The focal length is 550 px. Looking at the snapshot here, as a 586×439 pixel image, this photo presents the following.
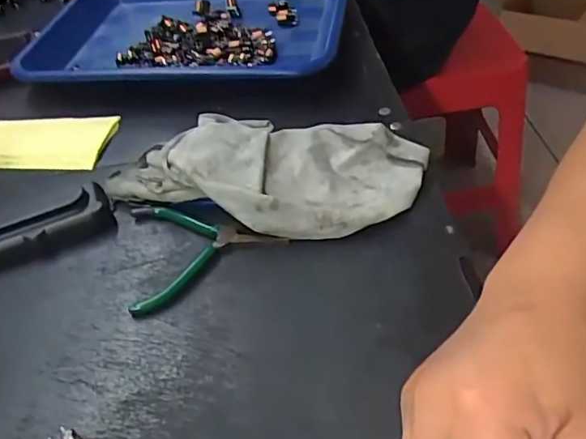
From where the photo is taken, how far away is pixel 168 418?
1.035 feet

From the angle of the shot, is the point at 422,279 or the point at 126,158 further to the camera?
the point at 126,158

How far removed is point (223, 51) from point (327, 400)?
376 mm

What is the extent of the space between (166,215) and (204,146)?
0.210 feet

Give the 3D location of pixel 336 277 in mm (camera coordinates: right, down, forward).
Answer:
(29, 38, 369)

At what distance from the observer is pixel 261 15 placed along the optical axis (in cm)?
62.3

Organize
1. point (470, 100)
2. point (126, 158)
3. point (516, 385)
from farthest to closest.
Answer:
1. point (470, 100)
2. point (126, 158)
3. point (516, 385)

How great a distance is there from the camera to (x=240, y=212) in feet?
1.247

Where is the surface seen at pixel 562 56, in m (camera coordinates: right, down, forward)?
(0.701, -0.424, 1.423)

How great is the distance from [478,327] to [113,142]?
1.272 feet

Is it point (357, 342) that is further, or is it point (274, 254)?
point (274, 254)

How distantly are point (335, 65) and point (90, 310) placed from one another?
29.9 cm

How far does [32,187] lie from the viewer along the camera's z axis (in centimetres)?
46.3

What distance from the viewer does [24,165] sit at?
49.0cm

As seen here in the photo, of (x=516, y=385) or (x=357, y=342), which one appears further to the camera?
(x=357, y=342)

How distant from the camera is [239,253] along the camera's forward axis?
0.392 meters

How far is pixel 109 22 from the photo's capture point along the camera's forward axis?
2.212ft

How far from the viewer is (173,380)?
332 millimetres

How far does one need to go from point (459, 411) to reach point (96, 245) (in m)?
0.307

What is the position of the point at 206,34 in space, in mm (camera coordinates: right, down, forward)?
(-90, -191, 568)

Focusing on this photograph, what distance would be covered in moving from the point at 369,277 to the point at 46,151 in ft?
1.049

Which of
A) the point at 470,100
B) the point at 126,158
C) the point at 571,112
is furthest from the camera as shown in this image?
the point at 571,112

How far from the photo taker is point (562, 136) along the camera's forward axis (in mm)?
1499
